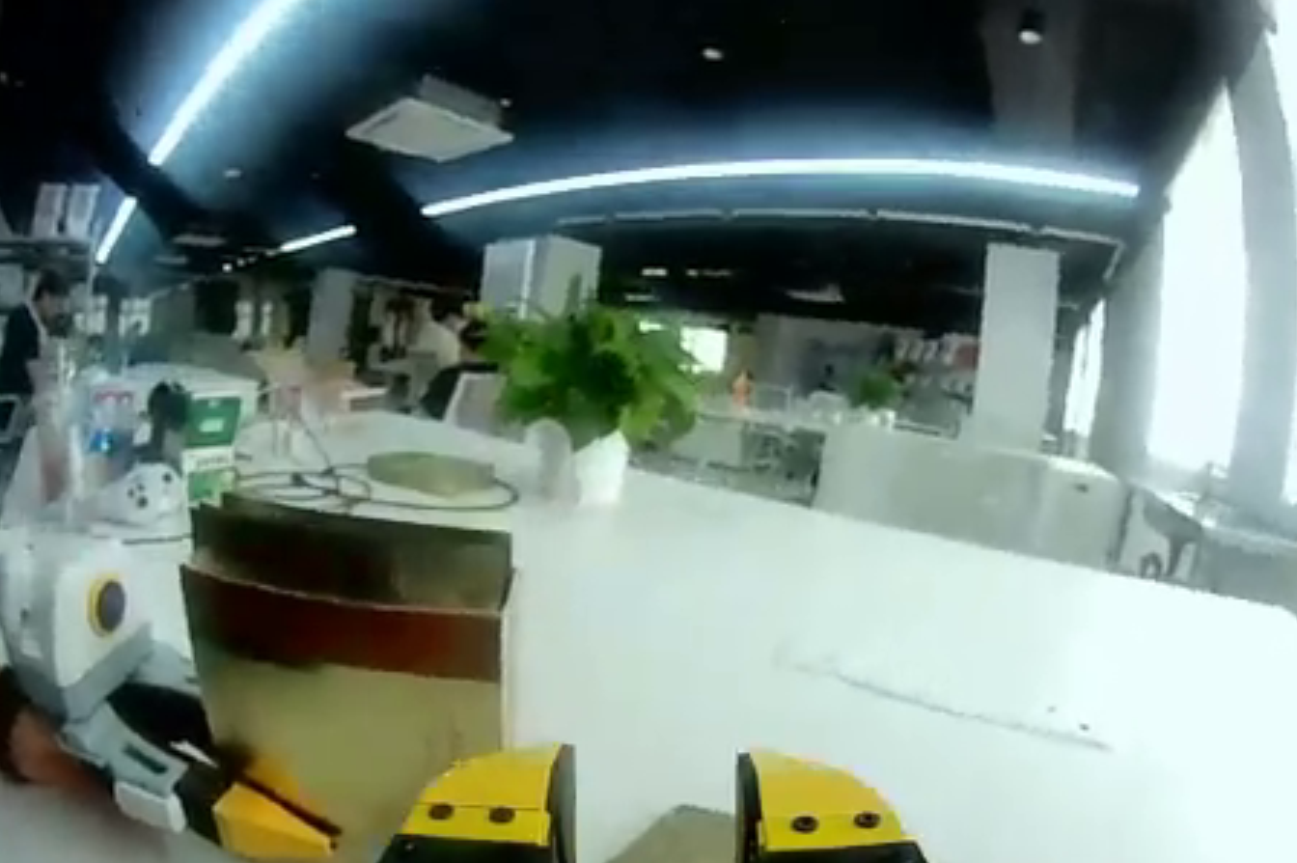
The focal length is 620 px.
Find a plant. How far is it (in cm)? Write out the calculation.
Position in the image: (592, 369)
Edge pixels: (586, 308), (592, 441)
Size in the image = sqrt((592 - 586)^2 + (441 - 308)^2) = 133 px
Actual size ≈ 19.5 cm
Depth = focal length * actual size / size in the image = 620 * 19.5 / 133 = 90.9 cm
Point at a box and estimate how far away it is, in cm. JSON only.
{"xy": [345, 635], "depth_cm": 16.9}
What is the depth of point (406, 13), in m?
2.378
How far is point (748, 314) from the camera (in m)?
5.808
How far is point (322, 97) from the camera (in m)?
3.087
